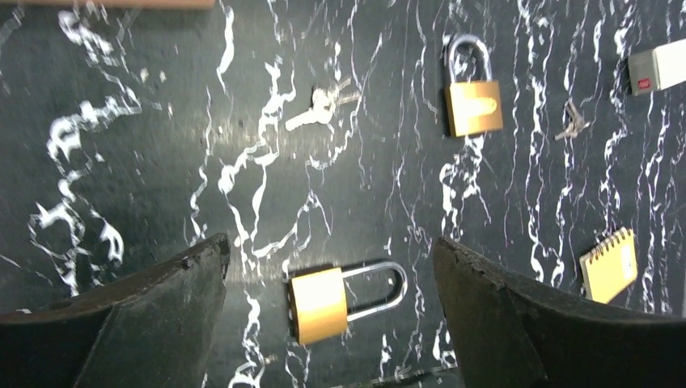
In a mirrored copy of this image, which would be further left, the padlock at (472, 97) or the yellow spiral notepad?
The yellow spiral notepad
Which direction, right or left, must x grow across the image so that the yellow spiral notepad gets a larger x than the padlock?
Right
